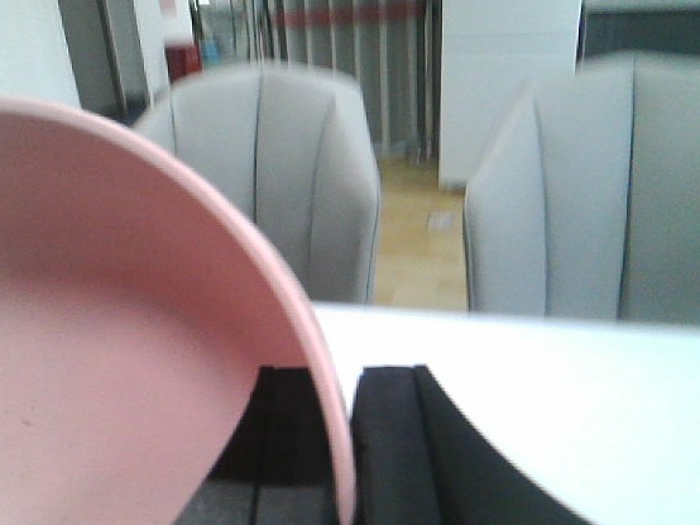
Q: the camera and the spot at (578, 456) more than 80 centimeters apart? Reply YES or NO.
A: NO
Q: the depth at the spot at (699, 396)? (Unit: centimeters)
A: Estimated at 46.9 centimeters.
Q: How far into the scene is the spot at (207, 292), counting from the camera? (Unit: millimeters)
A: 146 millimeters, roughly.
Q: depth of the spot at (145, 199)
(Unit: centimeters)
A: The spot at (145, 199) sits about 13.2 centimeters away.
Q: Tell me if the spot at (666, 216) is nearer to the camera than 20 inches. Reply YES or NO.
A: NO
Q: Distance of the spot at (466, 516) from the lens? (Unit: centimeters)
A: About 7.3 centimeters.
